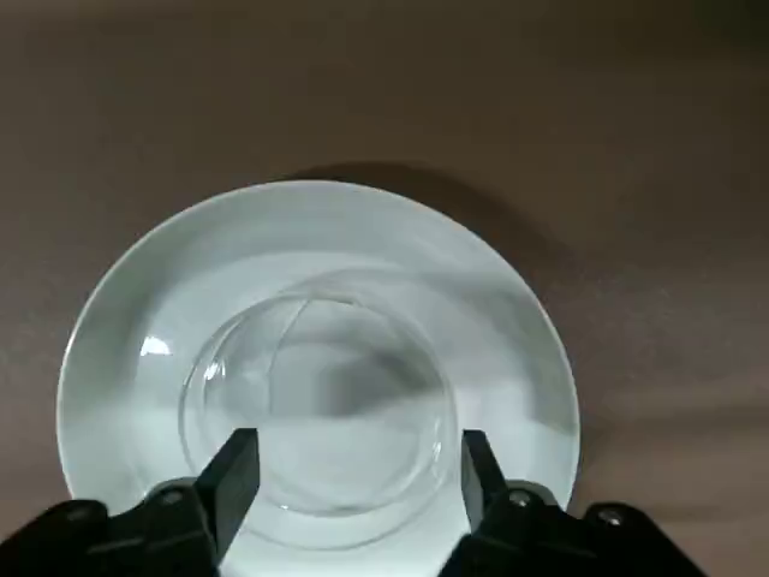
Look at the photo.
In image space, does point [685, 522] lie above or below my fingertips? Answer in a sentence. In the image, point [685, 522] is below the fingertips.
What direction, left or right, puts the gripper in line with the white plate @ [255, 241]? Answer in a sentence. For alignment with the white plate, the direction of travel is left.
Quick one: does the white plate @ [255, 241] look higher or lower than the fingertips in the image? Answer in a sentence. In the image, the white plate @ [255, 241] appears higher than the fingertips.
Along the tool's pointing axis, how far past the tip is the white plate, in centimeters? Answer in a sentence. For the fingertips to be even with the white plate, the arm must advance 1.9 centimeters.
